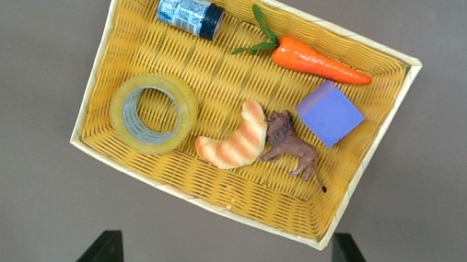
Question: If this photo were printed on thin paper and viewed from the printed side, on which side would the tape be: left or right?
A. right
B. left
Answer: B.

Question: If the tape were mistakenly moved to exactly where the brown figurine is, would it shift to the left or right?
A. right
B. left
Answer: A.

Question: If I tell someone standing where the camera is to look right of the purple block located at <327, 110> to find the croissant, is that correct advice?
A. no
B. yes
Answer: A.

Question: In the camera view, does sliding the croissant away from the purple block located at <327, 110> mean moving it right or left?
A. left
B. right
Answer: A.

